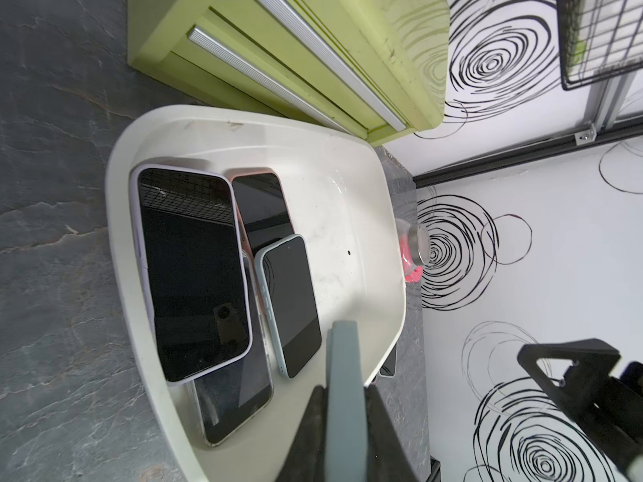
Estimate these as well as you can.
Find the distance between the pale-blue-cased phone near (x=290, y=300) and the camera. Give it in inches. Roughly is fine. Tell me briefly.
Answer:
It's about 12 in away.
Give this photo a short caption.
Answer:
Phones in a white bin
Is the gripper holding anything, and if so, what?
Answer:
A thin blue-grey object, seen edge-on
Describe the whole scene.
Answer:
A white plastic bin holding several phones with dark screens sits on a dark grey, marble-look surface. Next to it is a green piece of furniture with pale handles, and the white wall behind is decorated with black scribbled circles. Part of the gripper shows at the bottom of the view.
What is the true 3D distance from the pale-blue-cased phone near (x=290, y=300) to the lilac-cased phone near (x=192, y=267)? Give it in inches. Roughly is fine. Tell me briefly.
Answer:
The distance is about 5 in.
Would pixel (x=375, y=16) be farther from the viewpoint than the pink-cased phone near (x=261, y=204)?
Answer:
No.
